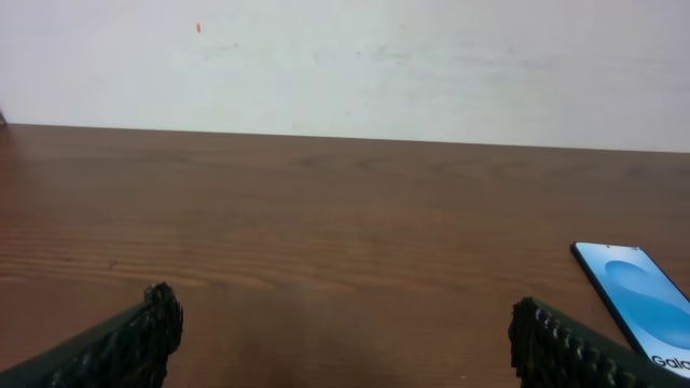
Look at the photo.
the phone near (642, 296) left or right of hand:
right
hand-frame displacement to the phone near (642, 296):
269 mm right, then 151 mm down, then 173 mm forward
